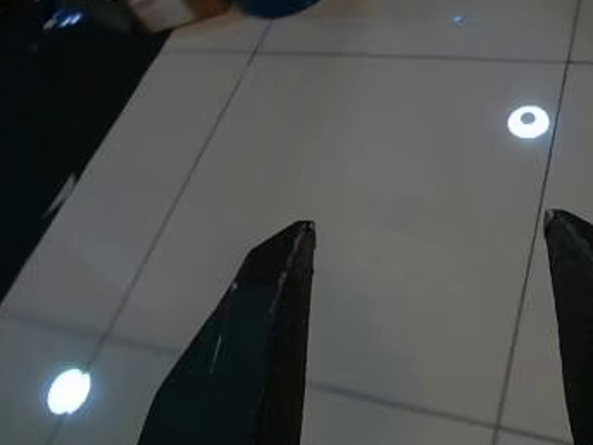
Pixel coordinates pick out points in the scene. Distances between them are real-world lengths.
> Between pixel (230, 130) and pixel (464, 285), how far is it? Answer in a sentence.
Measured point to point, pixel (464, 285) and pixel (230, 130) are 49.4 cm apart.
> checking depth order, pixel (523, 192) or pixel (230, 130) nearer the camera? Answer in a sentence.
For pixel (523, 192) versus pixel (230, 130), closer to the camera is pixel (523, 192).
> How far is pixel (64, 425) to pixel (449, 407)? Answer in a sentence.
The real-world distance between pixel (64, 425) and pixel (449, 407) is approximately 50.2 cm.
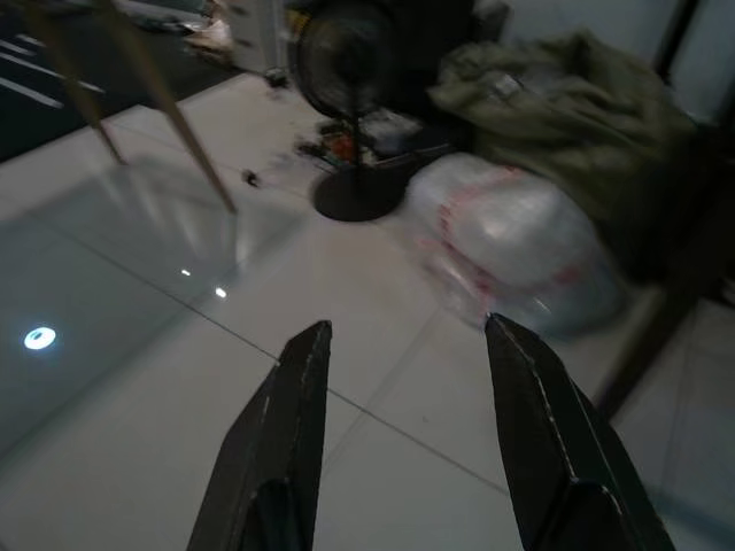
> Between pixel (472, 229) and pixel (422, 381), how far is it? Answer in a sentence.
Measured point to point, pixel (422, 381) and pixel (472, 229) are 34.8 cm apart.
> checking depth order, pixel (422, 381) or pixel (521, 361) nearer the camera? Answer in a sentence.
For pixel (422, 381) versus pixel (521, 361), closer to the camera is pixel (521, 361).
> How far is pixel (542, 71) to pixel (477, 235)? Answer in a sentence.
The real-world distance between pixel (542, 71) and pixel (477, 235) is approximately 55.3 cm.
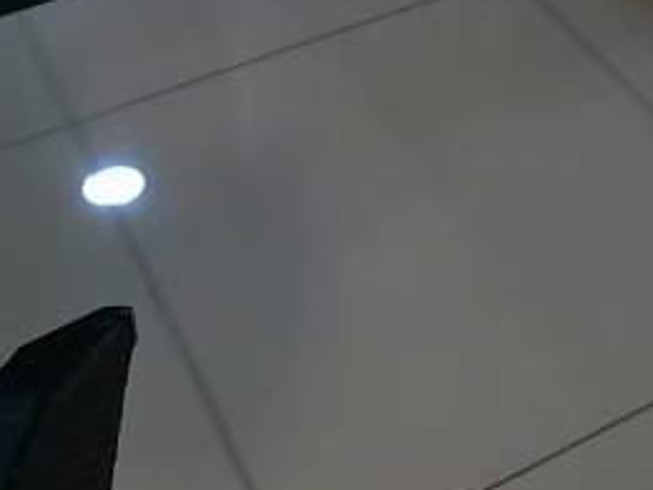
> Between pixel (551, 423) and pixel (480, 378), how far is it? Answer in a sentence.
Measured point to point, pixel (480, 378) and pixel (551, 423) are 7.0 cm apart.
> checking depth order, pixel (81, 159) or pixel (480, 378) nearer the camera? Answer in a sentence.
For pixel (81, 159) versus pixel (480, 378), closer to the camera is pixel (480, 378).
> How far is pixel (182, 307) to pixel (81, 159)? Answer in a sentence.
The real-world distance between pixel (182, 307) and pixel (81, 159) is approximately 22.3 cm.
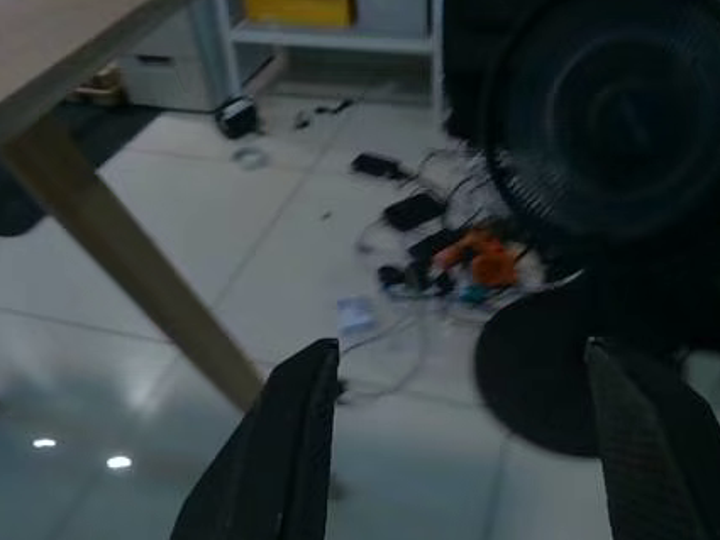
> Between pixel (563, 151) and pixel (439, 302), how far is it? Answer in a sentence.
Measured point to point, pixel (439, 302) and pixel (563, 151) are 47.1 cm apart.
> checking depth order, pixel (556, 171) or pixel (66, 4) nearer the camera? Answer in a sentence.
For pixel (556, 171) versus pixel (66, 4), closer to the camera is pixel (66, 4).
> How far is pixel (388, 352) to pixel (66, 4)? Answer in a sentence.
The real-world distance between pixel (388, 352) and pixel (66, 4) is approximately 78.8 cm.
